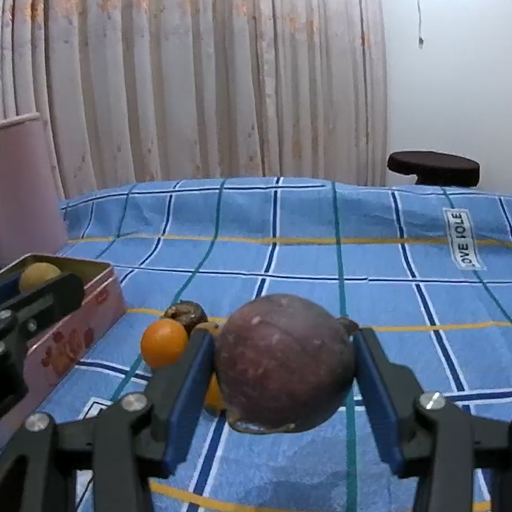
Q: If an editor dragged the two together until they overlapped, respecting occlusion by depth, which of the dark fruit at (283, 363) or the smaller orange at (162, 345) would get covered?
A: the smaller orange
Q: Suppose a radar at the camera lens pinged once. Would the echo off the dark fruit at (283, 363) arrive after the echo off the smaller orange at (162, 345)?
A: no
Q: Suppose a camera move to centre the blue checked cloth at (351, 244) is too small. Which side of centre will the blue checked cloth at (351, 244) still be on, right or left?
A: right
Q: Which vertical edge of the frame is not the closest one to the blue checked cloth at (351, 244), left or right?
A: left
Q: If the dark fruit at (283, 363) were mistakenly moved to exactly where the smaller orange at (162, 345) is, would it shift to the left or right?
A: left
